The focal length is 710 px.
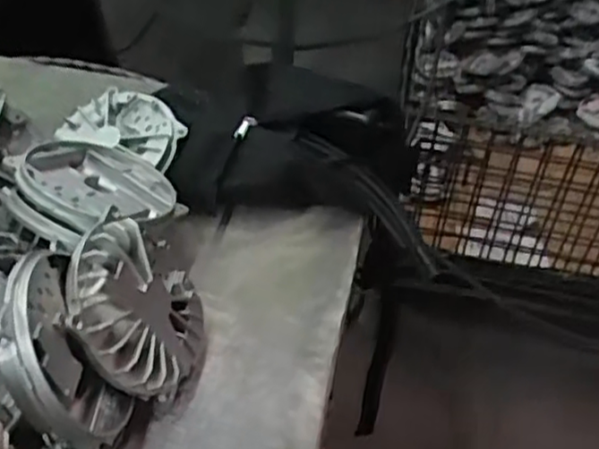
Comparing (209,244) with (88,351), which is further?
(209,244)

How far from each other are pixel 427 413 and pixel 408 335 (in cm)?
17.5

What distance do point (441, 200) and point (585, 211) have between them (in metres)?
0.287

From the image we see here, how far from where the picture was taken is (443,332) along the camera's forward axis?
1.610m

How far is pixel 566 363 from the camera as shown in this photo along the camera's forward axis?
5.087 feet

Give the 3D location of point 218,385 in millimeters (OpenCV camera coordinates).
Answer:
(-53, 106, 468)

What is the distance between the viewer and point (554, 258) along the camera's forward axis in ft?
4.907

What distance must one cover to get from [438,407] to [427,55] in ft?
3.246

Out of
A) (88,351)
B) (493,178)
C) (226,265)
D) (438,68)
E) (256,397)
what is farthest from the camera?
(438,68)

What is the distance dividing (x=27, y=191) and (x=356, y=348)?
3.914 feet

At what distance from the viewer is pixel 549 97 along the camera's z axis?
211.0 centimetres

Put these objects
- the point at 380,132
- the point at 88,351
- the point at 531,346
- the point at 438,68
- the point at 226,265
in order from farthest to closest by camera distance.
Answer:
the point at 438,68, the point at 531,346, the point at 380,132, the point at 226,265, the point at 88,351

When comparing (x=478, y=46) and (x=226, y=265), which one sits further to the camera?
(x=478, y=46)

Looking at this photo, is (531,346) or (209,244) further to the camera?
(531,346)

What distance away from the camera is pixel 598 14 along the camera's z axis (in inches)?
83.26

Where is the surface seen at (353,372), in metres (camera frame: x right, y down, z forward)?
(0.122, 0.335, 1.602)

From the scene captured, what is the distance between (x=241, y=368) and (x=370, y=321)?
3.608ft

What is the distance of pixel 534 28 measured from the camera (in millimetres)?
2177

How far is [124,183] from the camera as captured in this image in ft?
1.752

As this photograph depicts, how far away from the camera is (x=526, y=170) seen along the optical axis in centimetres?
137.3

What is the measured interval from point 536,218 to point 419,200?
0.805 feet

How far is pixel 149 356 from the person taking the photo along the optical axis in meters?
0.422

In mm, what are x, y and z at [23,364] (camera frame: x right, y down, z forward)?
(-133, 68, 348)
